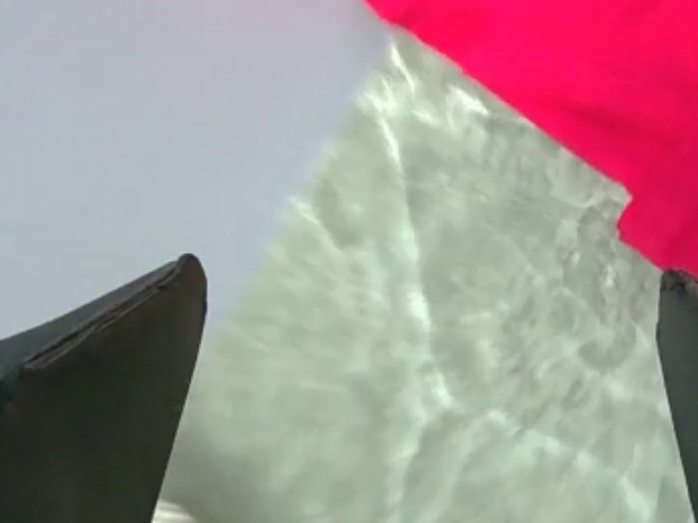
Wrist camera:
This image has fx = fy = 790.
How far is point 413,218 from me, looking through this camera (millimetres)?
404 mm
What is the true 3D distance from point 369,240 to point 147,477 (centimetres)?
29.5 cm
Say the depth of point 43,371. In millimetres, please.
101 mm
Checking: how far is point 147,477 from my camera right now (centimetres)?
13.3 cm
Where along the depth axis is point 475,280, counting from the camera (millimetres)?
373 mm
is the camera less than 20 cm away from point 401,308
no
